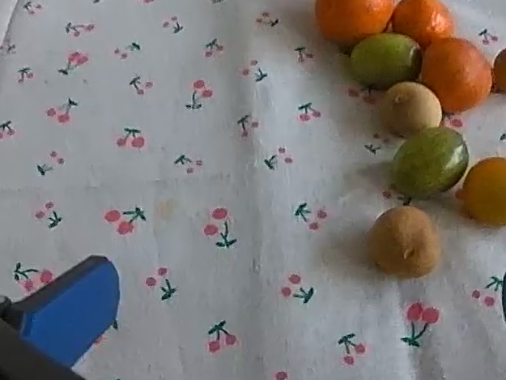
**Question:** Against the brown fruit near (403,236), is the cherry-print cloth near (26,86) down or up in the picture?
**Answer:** up

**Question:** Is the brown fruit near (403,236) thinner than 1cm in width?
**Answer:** nope

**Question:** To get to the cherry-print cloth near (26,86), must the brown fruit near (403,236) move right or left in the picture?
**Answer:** left

